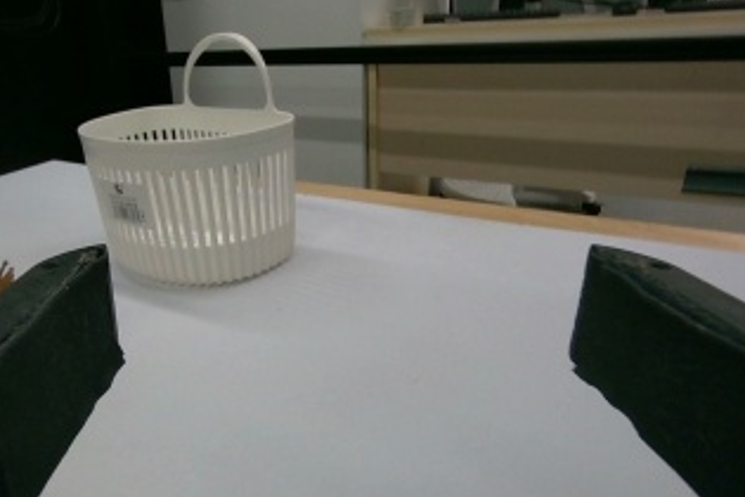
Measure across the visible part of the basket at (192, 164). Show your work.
Actual span ≈ 13.6 cm
Edges: (94, 192), (291, 139)
Apparent span = sqrt((291 - 94)^2 + (192 - 139)^2) = 204 px
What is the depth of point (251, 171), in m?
0.330
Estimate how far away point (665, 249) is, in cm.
35.7
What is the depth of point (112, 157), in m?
0.318
